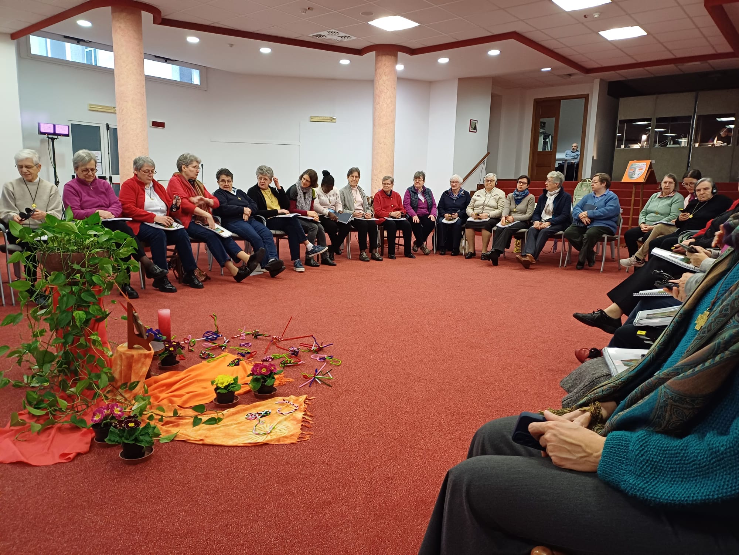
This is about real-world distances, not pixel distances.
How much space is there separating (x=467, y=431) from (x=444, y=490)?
119 cm

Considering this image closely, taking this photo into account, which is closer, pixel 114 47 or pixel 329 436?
pixel 329 436

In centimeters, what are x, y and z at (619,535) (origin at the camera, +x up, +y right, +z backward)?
(-45, 44, -91)

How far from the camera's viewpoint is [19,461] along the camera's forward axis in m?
1.86

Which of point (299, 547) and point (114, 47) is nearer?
point (299, 547)

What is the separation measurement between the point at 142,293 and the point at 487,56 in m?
7.65

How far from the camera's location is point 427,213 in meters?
8.19

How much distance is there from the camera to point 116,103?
692cm

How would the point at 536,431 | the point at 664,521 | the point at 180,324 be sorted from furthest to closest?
the point at 180,324, the point at 536,431, the point at 664,521

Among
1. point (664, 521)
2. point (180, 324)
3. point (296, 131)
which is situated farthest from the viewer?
point (296, 131)

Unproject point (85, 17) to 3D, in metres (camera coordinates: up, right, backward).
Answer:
(3.75, -4.11, -7.46)

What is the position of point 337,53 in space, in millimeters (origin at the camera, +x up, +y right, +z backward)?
(4028, -574, -9266)

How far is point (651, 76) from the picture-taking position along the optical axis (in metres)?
11.0

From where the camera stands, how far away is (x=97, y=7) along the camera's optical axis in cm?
694

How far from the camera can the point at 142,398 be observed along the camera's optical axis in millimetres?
2256

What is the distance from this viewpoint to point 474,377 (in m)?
2.80

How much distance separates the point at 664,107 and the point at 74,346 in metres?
13.4

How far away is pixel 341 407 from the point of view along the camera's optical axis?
240 centimetres

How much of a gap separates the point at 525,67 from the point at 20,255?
10162 mm

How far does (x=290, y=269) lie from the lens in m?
6.23

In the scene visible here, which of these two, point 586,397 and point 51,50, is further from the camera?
point 51,50

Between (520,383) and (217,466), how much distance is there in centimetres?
160

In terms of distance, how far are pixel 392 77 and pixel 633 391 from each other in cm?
882
